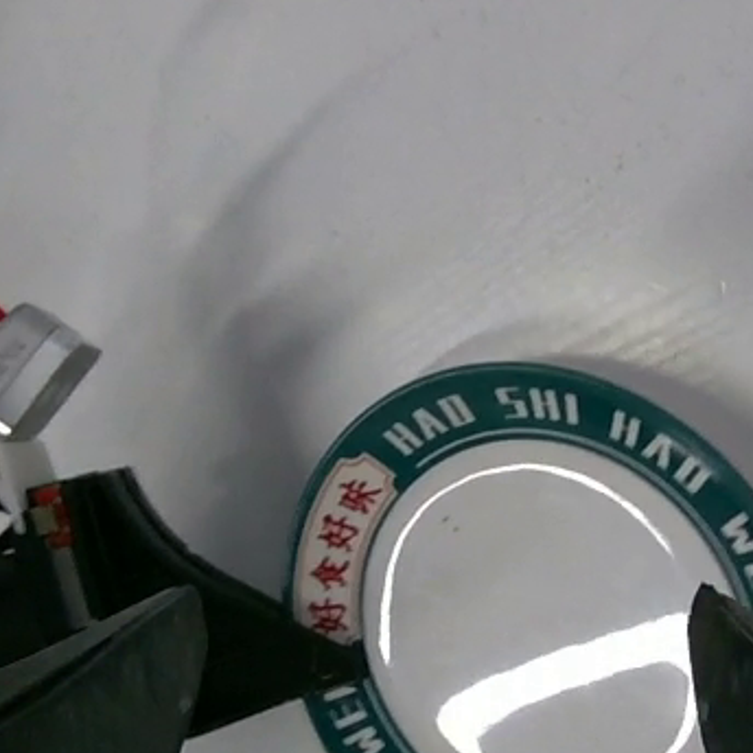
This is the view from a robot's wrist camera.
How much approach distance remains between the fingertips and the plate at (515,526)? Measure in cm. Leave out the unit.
11.0
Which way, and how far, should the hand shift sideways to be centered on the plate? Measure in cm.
2.0 right
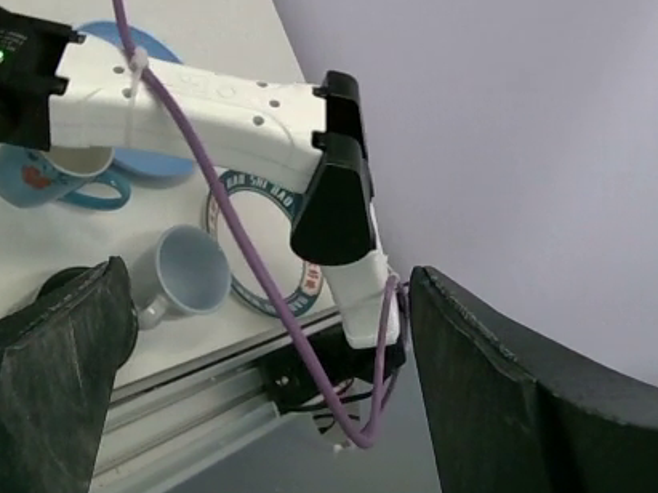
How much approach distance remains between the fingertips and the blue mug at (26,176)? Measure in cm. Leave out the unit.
26.4
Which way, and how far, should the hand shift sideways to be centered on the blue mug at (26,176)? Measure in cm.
22.0 left
